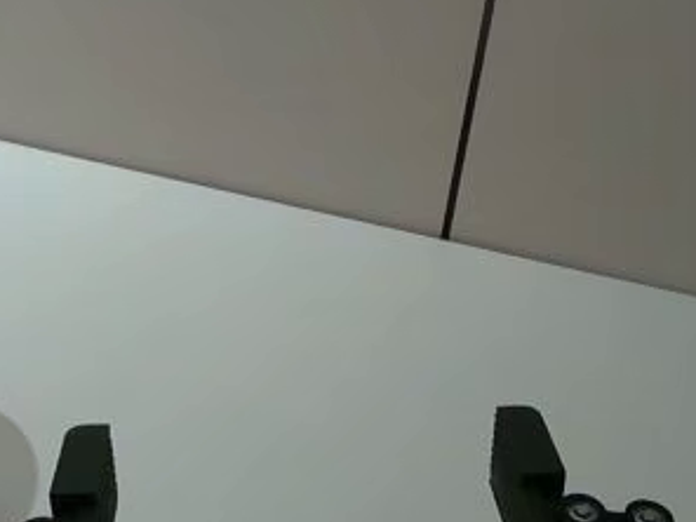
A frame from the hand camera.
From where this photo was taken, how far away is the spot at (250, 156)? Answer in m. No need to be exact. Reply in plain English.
0.51 metres, roughly.
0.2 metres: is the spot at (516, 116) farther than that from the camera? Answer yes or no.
Yes
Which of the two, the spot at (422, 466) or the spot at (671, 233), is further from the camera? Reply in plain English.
That would be the spot at (671, 233).
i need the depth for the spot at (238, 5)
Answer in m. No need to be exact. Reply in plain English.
0.45 metres.
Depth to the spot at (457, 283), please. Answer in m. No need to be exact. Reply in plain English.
It's 0.49 metres away.
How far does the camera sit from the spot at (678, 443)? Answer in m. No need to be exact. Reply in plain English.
The depth is 0.43 metres.
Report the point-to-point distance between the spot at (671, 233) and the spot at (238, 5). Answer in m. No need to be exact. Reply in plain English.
0.24 metres
